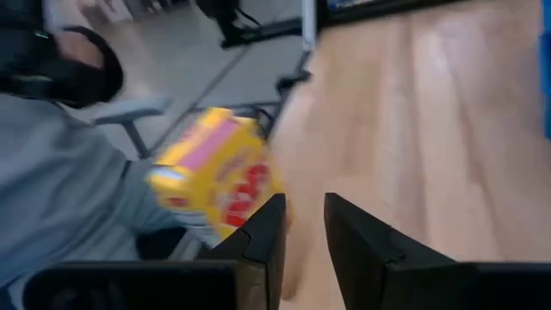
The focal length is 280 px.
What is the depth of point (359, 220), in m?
0.080
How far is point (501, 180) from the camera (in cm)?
23.1
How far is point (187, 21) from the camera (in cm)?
458.1
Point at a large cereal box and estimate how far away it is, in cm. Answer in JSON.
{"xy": [213, 177], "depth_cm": 17.5}
